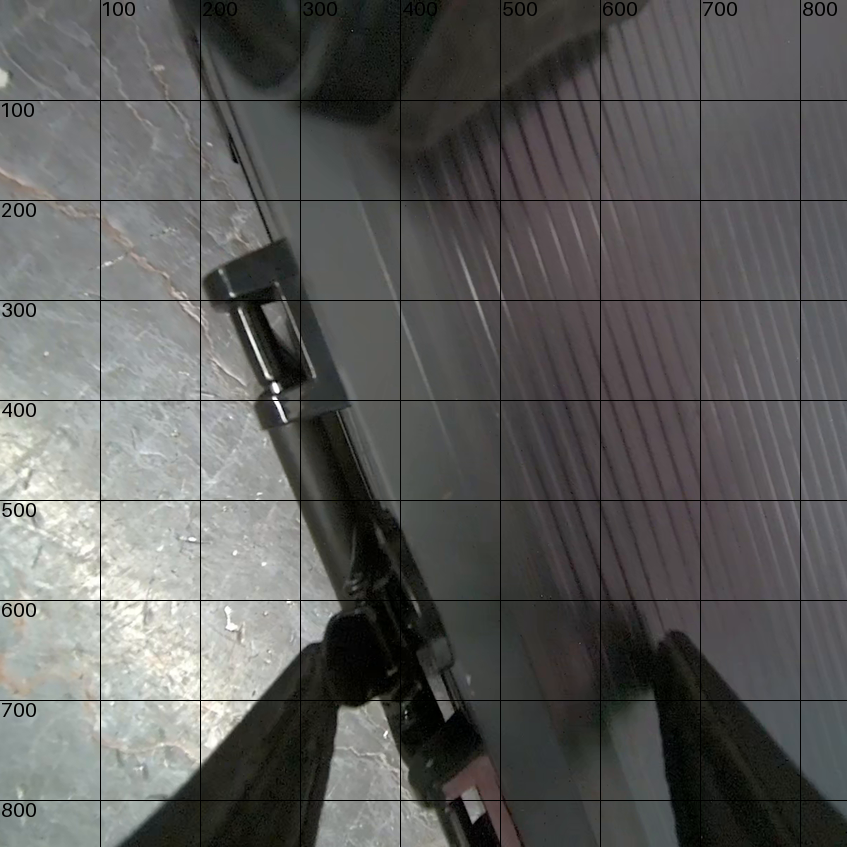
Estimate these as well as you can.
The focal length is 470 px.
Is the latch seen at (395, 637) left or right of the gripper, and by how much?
2.0 cm to the left
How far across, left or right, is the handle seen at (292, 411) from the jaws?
4.4 cm to the left
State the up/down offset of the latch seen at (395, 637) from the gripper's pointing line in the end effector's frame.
0.7 cm up
